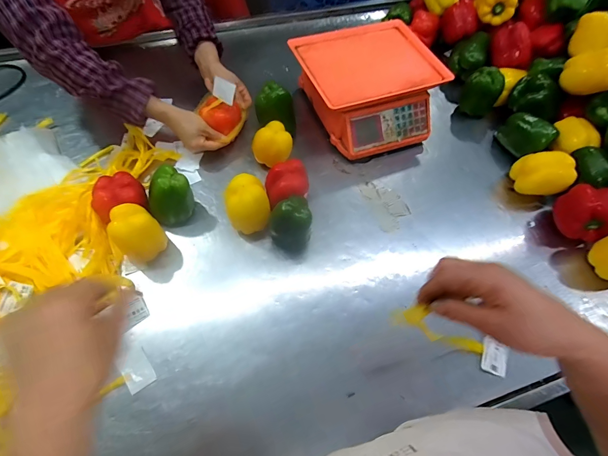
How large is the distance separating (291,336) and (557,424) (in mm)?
414

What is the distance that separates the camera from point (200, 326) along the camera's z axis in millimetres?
545

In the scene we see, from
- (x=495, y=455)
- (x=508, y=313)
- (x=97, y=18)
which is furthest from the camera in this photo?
(x=97, y=18)

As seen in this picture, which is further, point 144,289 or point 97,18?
point 97,18

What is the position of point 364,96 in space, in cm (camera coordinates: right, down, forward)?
(12.6, -27.3, 67.2)

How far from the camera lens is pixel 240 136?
743 mm

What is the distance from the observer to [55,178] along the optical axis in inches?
25.07

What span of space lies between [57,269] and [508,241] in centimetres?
83.2

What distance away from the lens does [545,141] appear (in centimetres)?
67.7

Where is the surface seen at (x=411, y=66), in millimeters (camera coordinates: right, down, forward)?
(237, -356, 716)

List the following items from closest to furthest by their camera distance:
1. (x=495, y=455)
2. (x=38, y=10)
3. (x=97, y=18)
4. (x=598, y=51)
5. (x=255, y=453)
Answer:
(x=495, y=455), (x=255, y=453), (x=38, y=10), (x=598, y=51), (x=97, y=18)

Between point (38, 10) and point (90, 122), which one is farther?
point (90, 122)

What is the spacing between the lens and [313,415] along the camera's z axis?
1.605ft

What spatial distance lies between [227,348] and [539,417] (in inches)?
16.08

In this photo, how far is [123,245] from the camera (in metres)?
0.527

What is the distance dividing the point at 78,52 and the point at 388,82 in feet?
1.924

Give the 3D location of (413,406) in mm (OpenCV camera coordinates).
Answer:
(167, 273, 497)

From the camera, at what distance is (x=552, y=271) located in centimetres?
61.5

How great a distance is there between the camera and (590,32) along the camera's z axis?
673 millimetres

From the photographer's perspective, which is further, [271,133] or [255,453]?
[271,133]

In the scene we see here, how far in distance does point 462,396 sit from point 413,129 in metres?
0.529

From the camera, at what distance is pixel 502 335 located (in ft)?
0.950

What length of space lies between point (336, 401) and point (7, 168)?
0.746 metres
